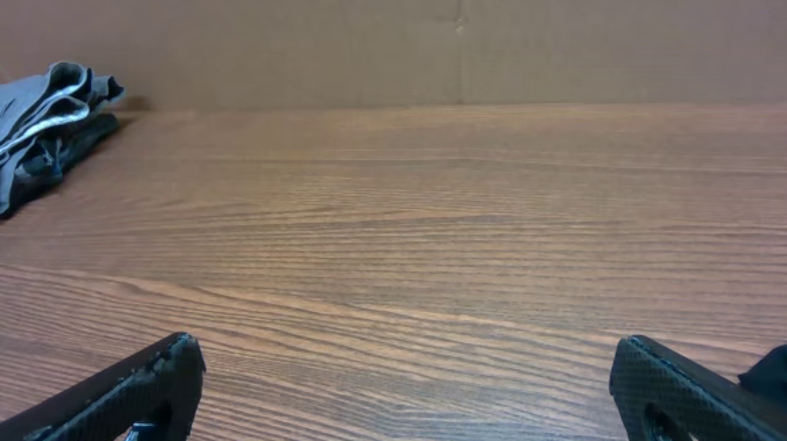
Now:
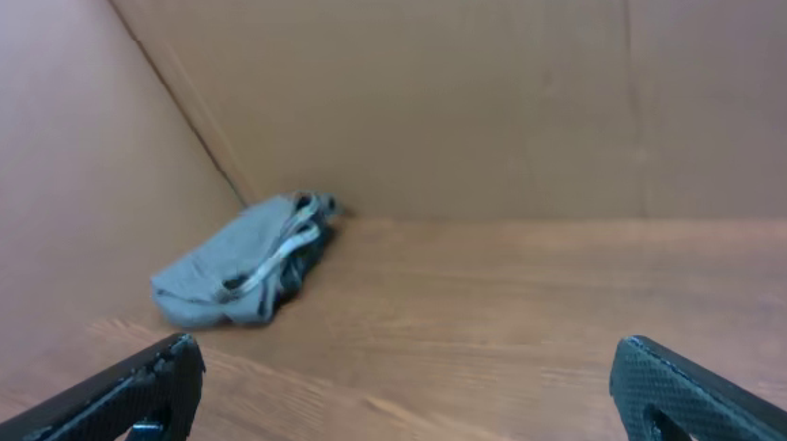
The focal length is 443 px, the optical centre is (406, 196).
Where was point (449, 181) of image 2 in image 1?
[261, 62]
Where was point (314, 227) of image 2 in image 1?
[85, 110]
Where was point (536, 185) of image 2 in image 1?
[355, 68]
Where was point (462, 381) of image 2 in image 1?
[253, 253]
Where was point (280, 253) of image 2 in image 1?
[27, 135]
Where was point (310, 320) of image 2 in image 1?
[68, 212]
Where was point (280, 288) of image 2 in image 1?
[24, 176]
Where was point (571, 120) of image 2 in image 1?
out of view
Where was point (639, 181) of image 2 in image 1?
[455, 65]
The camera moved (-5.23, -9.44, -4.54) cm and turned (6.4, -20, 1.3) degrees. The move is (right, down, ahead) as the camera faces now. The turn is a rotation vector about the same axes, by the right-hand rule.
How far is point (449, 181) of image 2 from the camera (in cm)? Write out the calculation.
Same point in image 1: (261, 62)
Lens distortion: small
With the camera's turn undone = (261, 62) rotated by (-6.4, 20, -1.3) degrees = (420, 121)
Disparity in y = 121 - 181 = -60 px
Pixels from centre = 121 - 196 = -75 px
Depth = (focal length * move down - pixels from centre * move ahead) / disparity = (443 * (-9.44) - (-75) * (-4.54)) / (-60) = (-4181.92 - 340.5) / (-60) = -4522.42 / (-60) = 75.4 cm
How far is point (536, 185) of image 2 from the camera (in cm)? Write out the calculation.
Same point in image 1: (355, 68)
Lens distortion: small
With the camera's turn undone = (355, 68) rotated by (-6.4, 20, -1.3) degrees = (509, 118)
Disparity in y = 118 - 185 = -67 px
Pixels from centre = 118 - 196 = -78 px
Depth = (focal length * move down - pixels from centre * move ahead) / disparity = (443 * (-9.44) - (-78) * (-4.54)) / (-67) = (-4181.92 - 354.12) / (-67) = -4536.04 / (-67) = 67.7 cm
